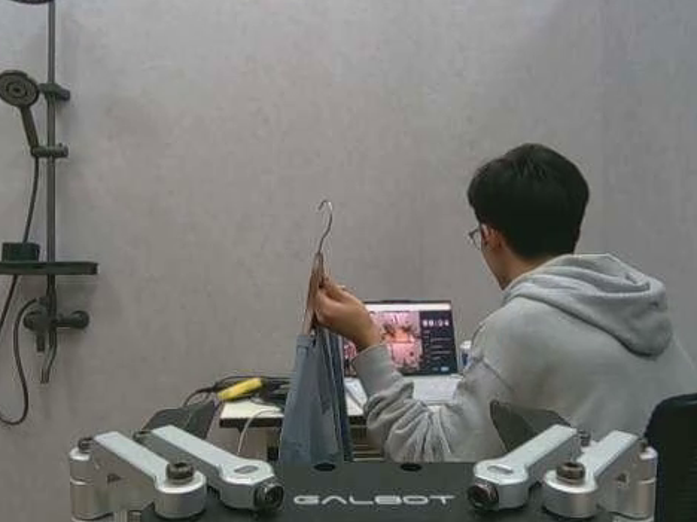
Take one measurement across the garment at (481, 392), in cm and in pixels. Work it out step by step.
Physical size ~ 47.6 cm
Edges: (371, 436), (667, 318)
Apparent size = sqrt((667 - 371)**2 + (436 - 318)**2) = 319 px
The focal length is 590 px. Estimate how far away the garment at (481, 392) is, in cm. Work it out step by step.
Depth = focal length * physical size / apparent size = 590 * 47.6 / 319 = 88.0 cm
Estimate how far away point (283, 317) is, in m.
1.898
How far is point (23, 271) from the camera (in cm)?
171.8
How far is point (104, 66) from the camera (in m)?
1.855
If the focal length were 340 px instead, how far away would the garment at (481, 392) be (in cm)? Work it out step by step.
Depth = focal length * physical size / apparent size = 340 * 47.6 / 319 = 50.7 cm
